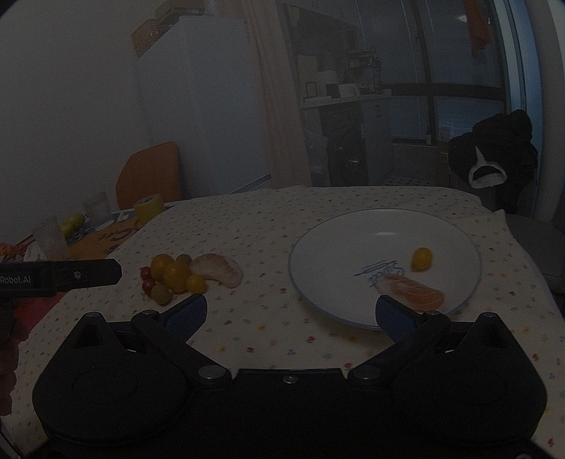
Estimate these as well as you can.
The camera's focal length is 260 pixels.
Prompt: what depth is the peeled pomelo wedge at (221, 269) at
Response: 13 inches

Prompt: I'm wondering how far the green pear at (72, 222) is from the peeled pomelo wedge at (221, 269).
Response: 29 inches

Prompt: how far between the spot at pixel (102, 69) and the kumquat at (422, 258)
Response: 64 inches

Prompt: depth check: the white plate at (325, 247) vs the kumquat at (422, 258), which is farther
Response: the white plate

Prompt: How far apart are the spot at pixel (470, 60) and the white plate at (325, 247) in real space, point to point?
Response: 106 inches

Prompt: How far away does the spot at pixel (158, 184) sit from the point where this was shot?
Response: 45 inches

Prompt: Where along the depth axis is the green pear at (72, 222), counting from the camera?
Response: 26 inches

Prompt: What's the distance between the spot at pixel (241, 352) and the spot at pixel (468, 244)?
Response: 10 inches

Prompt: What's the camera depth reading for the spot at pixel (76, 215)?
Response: 28 inches

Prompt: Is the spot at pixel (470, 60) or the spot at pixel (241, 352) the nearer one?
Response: the spot at pixel (241, 352)

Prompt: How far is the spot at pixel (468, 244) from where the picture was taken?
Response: 10 inches

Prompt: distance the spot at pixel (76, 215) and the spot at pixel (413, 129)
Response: 113 inches

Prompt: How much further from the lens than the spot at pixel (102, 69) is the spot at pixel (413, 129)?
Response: 58 inches

